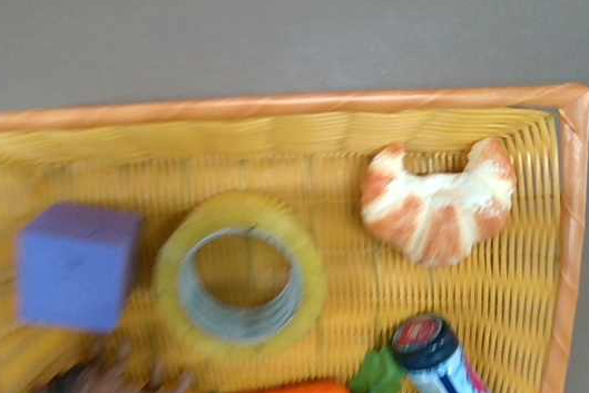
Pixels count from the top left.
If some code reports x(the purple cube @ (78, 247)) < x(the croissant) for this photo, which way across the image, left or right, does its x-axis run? Right.
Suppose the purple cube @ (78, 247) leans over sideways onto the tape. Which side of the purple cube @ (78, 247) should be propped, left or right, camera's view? Right.
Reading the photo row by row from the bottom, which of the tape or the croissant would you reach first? The tape.
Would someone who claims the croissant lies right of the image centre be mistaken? No.
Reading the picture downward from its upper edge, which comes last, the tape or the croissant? The tape.
